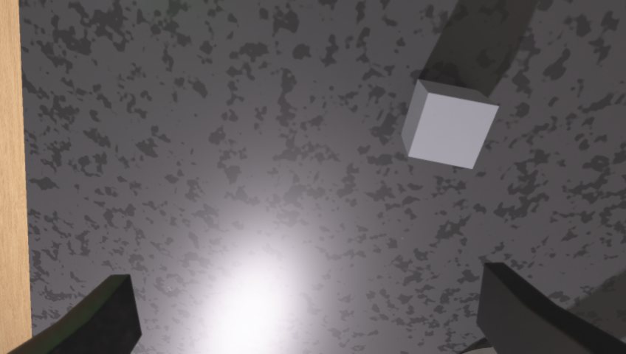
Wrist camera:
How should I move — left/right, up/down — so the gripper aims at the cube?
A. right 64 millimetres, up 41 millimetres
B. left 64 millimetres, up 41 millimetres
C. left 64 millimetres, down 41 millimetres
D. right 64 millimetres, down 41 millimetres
A.
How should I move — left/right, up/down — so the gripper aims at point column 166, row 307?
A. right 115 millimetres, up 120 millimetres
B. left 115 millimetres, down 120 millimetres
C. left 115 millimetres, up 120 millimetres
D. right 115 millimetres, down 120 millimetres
B.
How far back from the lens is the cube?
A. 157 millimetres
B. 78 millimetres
A.
